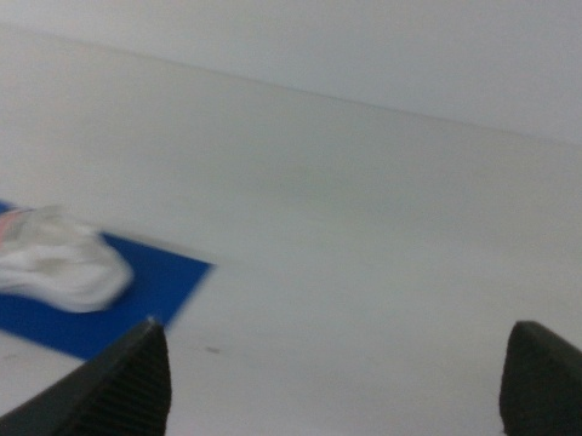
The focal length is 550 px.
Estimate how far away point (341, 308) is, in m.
0.380
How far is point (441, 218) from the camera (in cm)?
46.4
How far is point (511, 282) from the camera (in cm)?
41.1
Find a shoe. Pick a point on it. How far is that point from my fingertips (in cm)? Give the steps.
Where the fingertips would meet: at (332, 368), depth ≈ 11.9 cm
Shoe: at (34, 257), depth ≈ 34.4 cm
Forward = object depth − fingertip depth = 34.4 − 11.9 = 22.5 cm
Right of the fingertips ≈ -17.2 cm
Down from the fingertips ≈ -0.9 cm
Distance = √(forward² + right² + down²) = √(22.5² + (-17.2)² + (-0.9)²) = 28.3 cm
